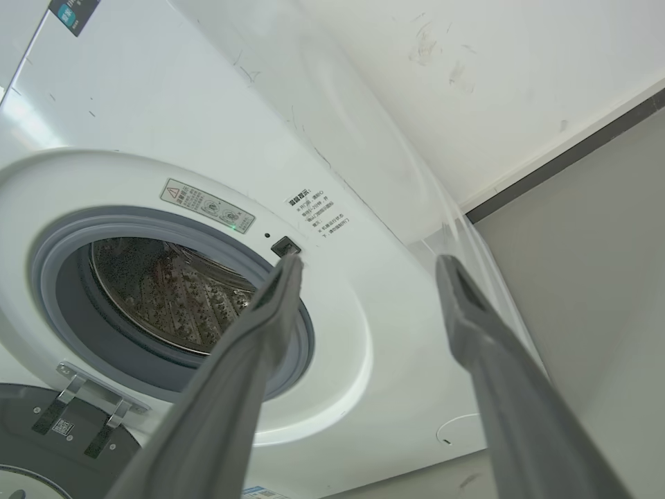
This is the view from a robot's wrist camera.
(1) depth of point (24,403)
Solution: 46.1 centimeters
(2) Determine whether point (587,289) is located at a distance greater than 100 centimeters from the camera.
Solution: no
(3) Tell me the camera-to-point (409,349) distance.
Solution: 37.8 centimeters
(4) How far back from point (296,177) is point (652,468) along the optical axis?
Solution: 9.2 centimeters
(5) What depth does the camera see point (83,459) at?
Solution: 48.3 centimeters
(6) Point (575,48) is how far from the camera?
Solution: 65.6 centimeters
